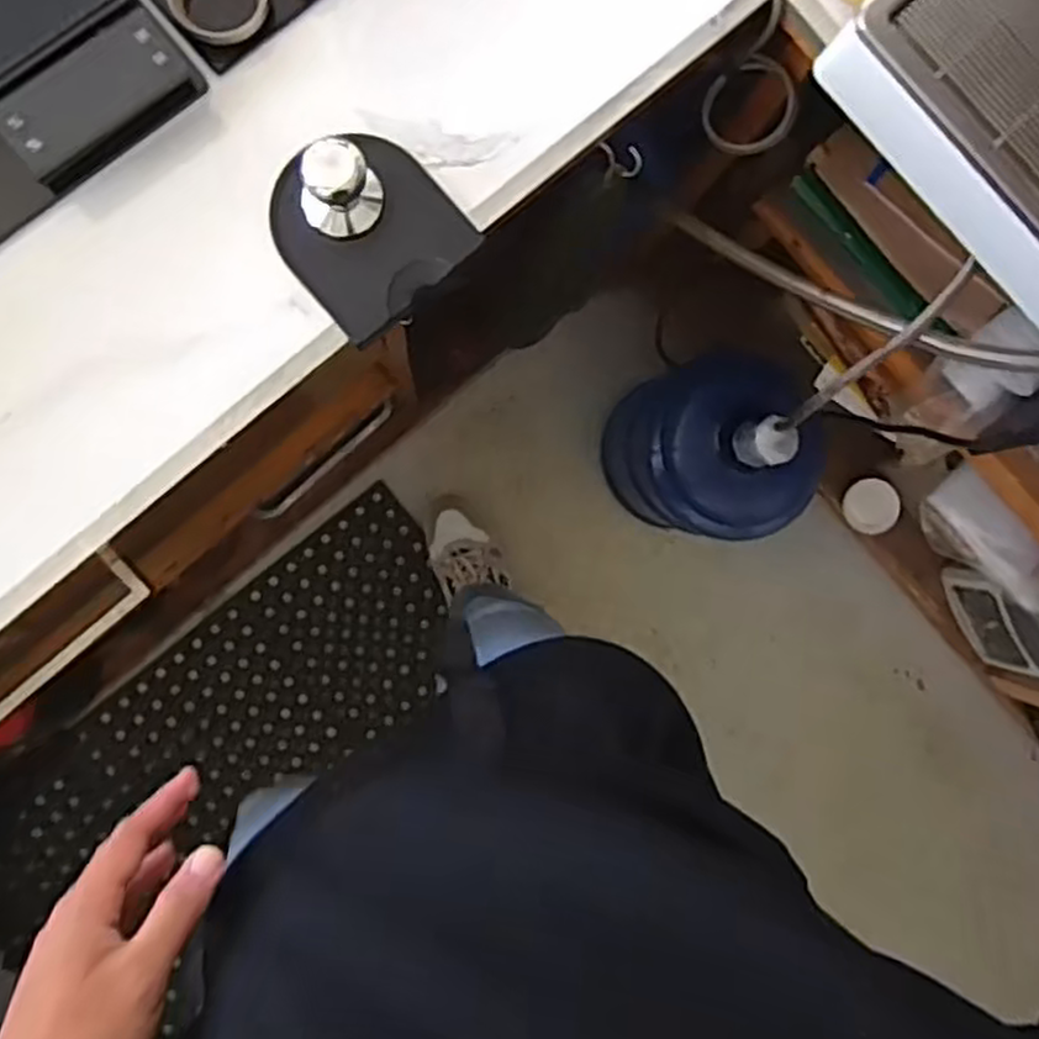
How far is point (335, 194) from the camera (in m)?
0.617
